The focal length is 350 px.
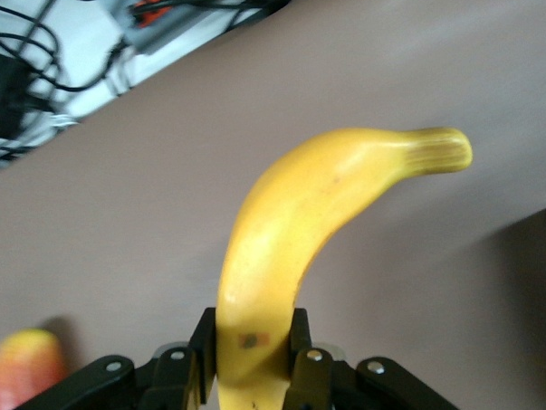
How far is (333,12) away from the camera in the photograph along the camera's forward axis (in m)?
0.324

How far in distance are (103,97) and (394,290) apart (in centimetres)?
33.7

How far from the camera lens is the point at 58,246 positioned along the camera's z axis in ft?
1.170

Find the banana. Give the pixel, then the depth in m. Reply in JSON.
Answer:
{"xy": [301, 231], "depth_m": 0.136}

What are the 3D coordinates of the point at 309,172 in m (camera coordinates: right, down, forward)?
(0.014, -0.013, 0.138)

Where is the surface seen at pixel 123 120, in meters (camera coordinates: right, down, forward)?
(-0.150, -0.084, 0.352)

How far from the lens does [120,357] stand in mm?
114

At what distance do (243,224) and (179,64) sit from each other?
0.264 m

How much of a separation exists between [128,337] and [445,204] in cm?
32.0

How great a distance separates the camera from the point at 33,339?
1.046 feet

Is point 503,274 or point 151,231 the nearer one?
point 503,274

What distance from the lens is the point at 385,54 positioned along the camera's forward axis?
0.315m

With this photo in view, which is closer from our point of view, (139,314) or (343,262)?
(343,262)

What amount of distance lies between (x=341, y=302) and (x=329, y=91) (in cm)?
19.1

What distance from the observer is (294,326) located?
0.141 metres

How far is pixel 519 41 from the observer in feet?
0.981

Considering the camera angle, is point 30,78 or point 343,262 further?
point 30,78

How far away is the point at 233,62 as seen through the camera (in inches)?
13.26
